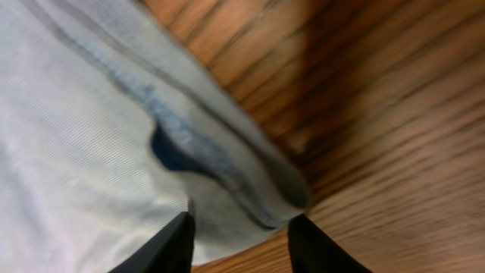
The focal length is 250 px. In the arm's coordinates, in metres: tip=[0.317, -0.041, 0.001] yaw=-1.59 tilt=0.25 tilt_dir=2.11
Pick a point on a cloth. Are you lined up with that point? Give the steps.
Cloth: pixel (132, 145)
Going straight down, the gripper lands at: (243, 212)
Offset right in the picture ≈ -0.047 m
Offset up in the picture ≈ 0.023 m
Picture right, in the arm's axes = (cos(yaw), sin(yaw)) = (cos(-1.59), sin(-1.59)) = (-0.019, -1.000)
Picture up, in the arm's axes = (-sin(yaw), cos(yaw)) = (1.000, -0.019)
Move = offset right × picture right + offset up × picture up = -0.047 × (-0.019, -1.000) + 0.023 × (1.000, -0.019) = (0.024, 0.047) m
Goal = tip + move = (0.317, -0.041) + (0.024, 0.047) = (0.341, 0.006) m
Distance to move = √(0.024² + 0.047²) = 0.053 m
Lined up (within 0.02 m)? 0.053 ≥ 0.02, so no
